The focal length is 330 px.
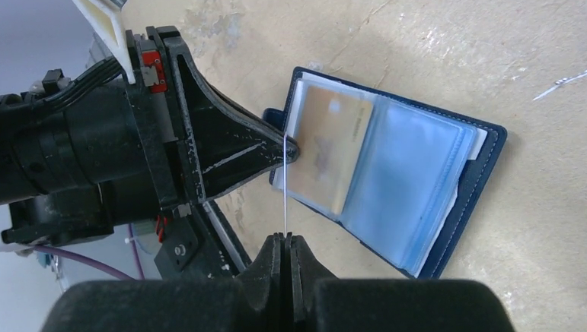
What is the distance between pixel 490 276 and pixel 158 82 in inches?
8.37

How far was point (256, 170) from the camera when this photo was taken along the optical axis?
239 millimetres

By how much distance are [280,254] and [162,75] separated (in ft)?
0.36

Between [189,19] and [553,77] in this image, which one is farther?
[189,19]

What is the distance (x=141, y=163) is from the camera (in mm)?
185

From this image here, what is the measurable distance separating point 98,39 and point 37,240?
0.35 metres

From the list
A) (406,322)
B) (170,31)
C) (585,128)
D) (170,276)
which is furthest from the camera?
(170,276)

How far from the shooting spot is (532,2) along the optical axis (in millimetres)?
169

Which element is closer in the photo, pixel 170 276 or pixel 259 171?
pixel 259 171

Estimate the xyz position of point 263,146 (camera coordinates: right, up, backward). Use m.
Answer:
(-0.021, 0.014, -0.233)

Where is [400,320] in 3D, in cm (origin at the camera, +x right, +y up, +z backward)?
(1.0, -1.5, -3.1)

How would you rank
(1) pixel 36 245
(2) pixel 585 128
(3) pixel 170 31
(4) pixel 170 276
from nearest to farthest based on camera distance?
(2) pixel 585 128 < (3) pixel 170 31 < (1) pixel 36 245 < (4) pixel 170 276

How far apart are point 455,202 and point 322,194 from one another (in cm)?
9.5

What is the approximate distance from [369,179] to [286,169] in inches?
2.88

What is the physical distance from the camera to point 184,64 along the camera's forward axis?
168 mm

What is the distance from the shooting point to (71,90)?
16.7cm

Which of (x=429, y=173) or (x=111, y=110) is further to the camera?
(x=429, y=173)

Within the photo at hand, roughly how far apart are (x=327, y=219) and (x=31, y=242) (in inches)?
10.65

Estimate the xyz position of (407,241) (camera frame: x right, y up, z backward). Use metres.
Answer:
(0.073, -0.049, -0.212)

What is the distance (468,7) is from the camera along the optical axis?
0.618 feet

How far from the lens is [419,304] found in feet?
0.10

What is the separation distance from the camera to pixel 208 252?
0.37m

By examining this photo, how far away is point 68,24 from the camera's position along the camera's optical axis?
486mm
